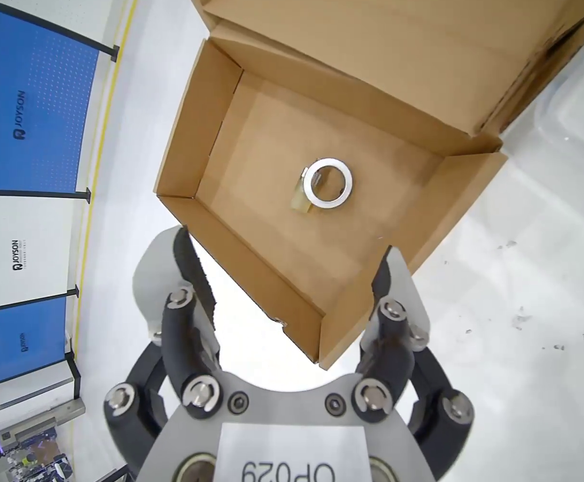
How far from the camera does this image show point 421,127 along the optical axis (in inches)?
6.99

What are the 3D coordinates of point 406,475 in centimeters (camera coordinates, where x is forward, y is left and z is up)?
(4.9, -2.6, -5.3)

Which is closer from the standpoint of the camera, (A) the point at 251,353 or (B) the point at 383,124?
(B) the point at 383,124

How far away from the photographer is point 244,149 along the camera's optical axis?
31.4cm

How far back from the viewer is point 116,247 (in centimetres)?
182.9

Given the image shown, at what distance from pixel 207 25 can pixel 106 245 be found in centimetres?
230.1

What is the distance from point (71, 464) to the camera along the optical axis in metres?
2.96

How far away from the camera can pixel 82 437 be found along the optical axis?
2980 millimetres

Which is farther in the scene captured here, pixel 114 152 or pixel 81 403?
pixel 81 403

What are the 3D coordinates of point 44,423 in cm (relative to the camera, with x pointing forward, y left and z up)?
(251.9, 328.2, -243.6)

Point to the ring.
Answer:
(348, 183)

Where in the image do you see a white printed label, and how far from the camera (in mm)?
(278, 460), 49 mm

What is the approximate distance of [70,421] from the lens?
2.88m

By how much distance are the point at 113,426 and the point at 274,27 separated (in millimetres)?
285

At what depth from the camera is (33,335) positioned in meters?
2.29

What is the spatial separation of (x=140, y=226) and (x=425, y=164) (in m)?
1.87

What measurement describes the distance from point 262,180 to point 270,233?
0.07 meters

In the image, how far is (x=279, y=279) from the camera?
0.951 ft

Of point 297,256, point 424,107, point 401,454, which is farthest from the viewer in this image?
point 297,256
